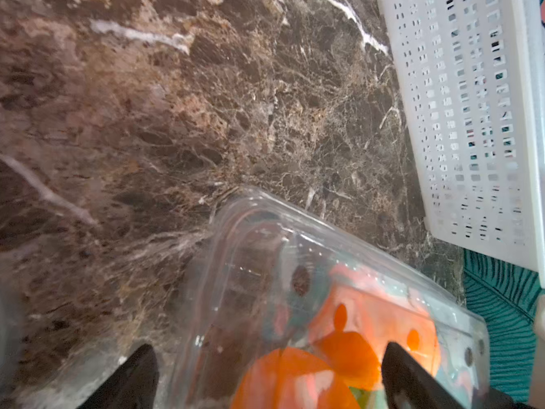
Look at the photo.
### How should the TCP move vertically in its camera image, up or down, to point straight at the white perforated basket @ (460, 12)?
up

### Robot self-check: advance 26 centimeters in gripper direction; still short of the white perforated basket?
No.

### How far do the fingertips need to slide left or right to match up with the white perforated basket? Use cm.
15.6 to the right

